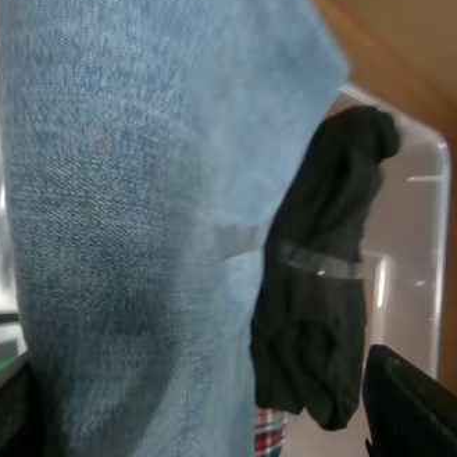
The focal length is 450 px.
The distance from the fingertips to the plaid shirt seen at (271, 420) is 224 millimeters.
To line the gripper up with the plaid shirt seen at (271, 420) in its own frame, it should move 37 millimeters to the right and 178 millimeters down.
